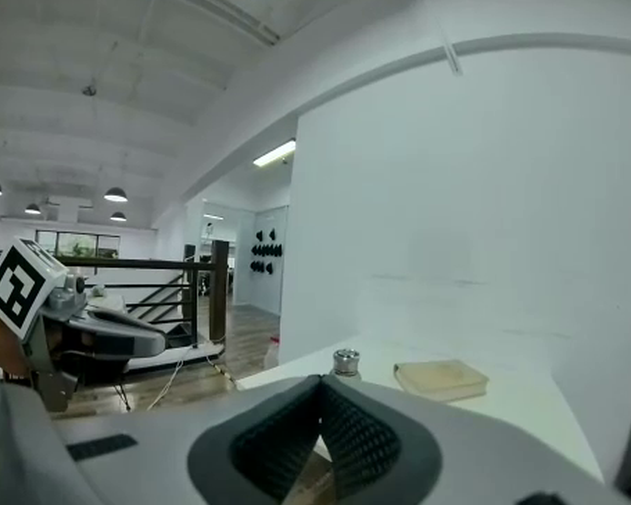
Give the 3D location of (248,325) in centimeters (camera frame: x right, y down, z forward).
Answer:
(-116.5, 124.9, 340.4)

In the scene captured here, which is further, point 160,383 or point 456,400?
point 160,383

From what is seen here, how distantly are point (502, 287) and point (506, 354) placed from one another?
0.784 feet

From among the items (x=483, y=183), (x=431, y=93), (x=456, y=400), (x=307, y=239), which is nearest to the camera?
(x=456, y=400)

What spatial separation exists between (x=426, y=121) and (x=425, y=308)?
833 mm

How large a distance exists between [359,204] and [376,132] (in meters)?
0.40

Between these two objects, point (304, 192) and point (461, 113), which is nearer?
point (461, 113)

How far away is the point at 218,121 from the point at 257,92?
1009 mm

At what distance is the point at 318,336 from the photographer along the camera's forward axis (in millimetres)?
1104

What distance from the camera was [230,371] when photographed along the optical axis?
1.84 meters

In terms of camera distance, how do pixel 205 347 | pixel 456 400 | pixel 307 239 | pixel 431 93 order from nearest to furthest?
pixel 456 400
pixel 431 93
pixel 307 239
pixel 205 347

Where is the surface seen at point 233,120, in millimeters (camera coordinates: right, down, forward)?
(-952, -1559, 2184)

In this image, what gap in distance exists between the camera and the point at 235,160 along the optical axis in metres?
2.23

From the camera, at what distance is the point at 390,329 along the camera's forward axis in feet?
2.74

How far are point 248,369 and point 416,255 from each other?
1.98 m

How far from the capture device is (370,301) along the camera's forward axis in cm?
91.9

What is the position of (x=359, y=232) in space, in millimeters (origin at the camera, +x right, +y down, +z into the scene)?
(214, -99, 1001)

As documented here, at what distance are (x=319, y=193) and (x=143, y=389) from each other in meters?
2.06

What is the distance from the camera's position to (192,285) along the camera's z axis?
6.871 ft

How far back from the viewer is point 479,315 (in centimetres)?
61.0

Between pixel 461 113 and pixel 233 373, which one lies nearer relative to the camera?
pixel 461 113

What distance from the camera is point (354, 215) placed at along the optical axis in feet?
3.39

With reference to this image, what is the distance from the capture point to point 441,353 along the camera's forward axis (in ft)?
2.22
